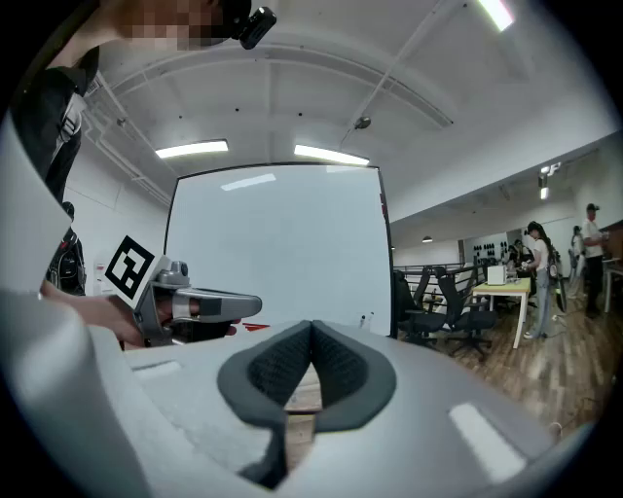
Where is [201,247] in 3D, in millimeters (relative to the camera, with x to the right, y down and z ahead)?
(-543, -4, 615)

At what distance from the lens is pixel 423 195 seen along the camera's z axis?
89.10 inches

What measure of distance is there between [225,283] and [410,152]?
359.6 centimetres

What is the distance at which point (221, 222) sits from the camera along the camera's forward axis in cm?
63.6

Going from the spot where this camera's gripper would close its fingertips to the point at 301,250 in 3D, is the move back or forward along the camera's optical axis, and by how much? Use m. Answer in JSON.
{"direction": "forward", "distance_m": 0.533}

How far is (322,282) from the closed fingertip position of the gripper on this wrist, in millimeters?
533

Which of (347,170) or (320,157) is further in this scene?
(320,157)

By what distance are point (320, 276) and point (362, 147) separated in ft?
10.104

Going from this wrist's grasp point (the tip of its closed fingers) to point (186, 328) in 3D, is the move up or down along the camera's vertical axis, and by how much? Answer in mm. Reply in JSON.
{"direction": "down", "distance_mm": 48}

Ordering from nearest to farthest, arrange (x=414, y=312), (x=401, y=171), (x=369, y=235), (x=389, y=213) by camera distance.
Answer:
(x=369, y=235) < (x=414, y=312) < (x=401, y=171) < (x=389, y=213)

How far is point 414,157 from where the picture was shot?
227.8cm

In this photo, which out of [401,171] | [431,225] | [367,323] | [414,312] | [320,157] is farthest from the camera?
[431,225]

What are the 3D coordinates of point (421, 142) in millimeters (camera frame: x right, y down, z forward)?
(2063, -2002, 2030)

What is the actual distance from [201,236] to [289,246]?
45.1cm

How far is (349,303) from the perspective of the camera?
2.047ft

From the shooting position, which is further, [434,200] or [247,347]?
[434,200]

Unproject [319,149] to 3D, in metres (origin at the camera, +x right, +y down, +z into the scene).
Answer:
(0.097, -1.364, 1.798)

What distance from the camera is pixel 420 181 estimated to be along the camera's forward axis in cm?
228.3

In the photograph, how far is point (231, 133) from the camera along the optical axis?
209.8 cm

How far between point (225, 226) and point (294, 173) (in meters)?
0.423

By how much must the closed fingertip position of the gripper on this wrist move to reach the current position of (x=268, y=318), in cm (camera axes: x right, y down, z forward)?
(-18.8, 25.6, 48.8)

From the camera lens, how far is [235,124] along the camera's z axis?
1946mm

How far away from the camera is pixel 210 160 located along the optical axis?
257.0 centimetres

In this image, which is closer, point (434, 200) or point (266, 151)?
point (434, 200)

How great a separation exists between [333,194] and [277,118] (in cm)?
244.2

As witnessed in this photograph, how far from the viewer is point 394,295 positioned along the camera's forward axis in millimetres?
633

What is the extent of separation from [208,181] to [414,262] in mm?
5624
